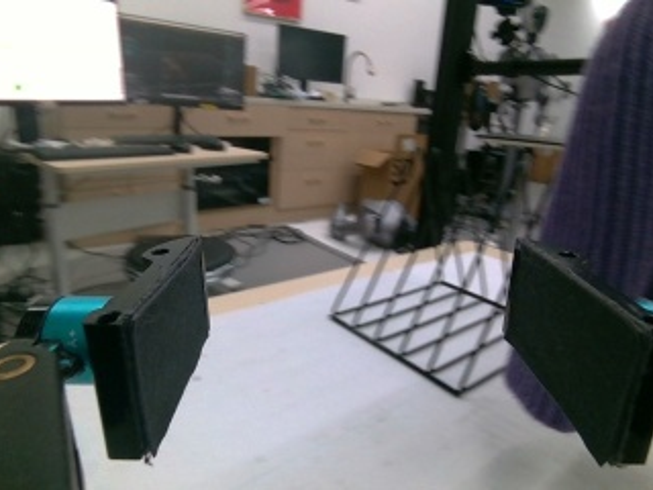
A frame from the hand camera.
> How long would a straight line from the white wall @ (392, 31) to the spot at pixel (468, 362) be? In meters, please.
approx. 4.15 m
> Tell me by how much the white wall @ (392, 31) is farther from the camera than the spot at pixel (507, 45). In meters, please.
approx. 2.69 m
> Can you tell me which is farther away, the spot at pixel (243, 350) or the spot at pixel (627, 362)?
the spot at pixel (243, 350)
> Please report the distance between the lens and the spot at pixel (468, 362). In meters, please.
approx. 0.41 m
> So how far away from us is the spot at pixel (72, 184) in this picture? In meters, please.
approx. 2.16 m
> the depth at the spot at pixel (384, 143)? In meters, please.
approx. 3.64 m
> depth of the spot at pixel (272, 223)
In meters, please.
approx. 3.18 m
